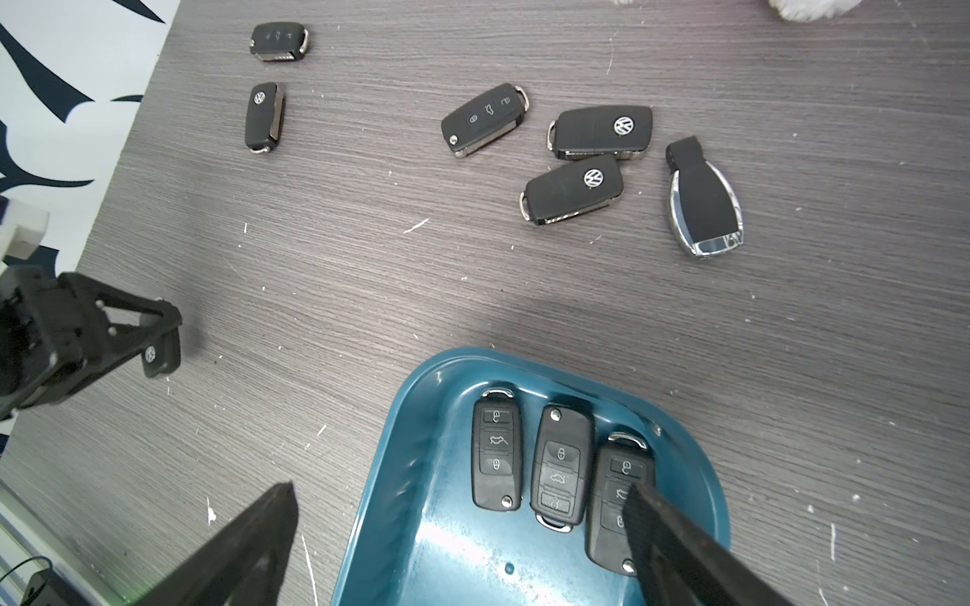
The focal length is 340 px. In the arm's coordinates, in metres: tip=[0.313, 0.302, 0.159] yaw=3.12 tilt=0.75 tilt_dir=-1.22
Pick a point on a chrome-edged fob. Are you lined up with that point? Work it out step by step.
Chrome-edged fob: at (703, 199)
Where the gripper would land if it went straight down: (535, 440)
Offset right in the picture ≈ 0.107 m
Offset up in the picture ≈ 0.136 m
Picture right, in the arm's axes = (cos(yaw), sin(yaw)) = (cos(3.12), sin(3.12)) = (-1.000, 0.022)
Picture up, in the arm's axes = (-sin(yaw), cos(yaw)) = (-0.022, -1.000)
Move = offset right × picture right + offset up × picture up = 0.107 × (-1.000, 0.022) + 0.136 × (-0.022, -1.000) = (-0.110, -0.134) m
Goal = tip + move = (0.313, 0.302) + (-0.110, -0.134) = (0.203, 0.168) m
Length of the move = √((-0.110)² + (-0.134)²) = 0.173 m
Lined up (within 0.02 m)? 0.173 ≥ 0.02, so no
